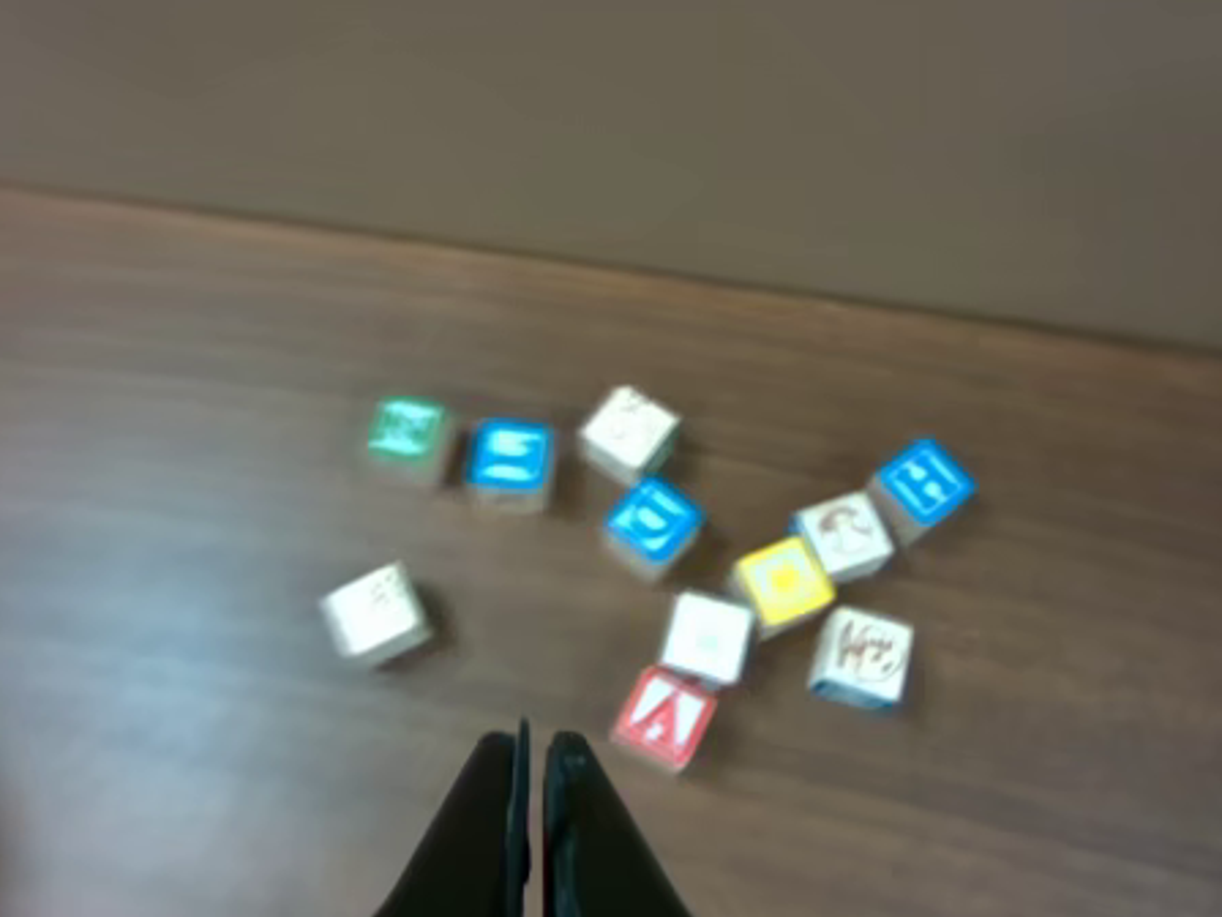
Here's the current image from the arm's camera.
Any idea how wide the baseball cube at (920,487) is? ~3.8 cm
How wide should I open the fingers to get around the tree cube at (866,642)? ~3.4 cm
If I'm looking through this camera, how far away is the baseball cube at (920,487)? ~37.5 cm
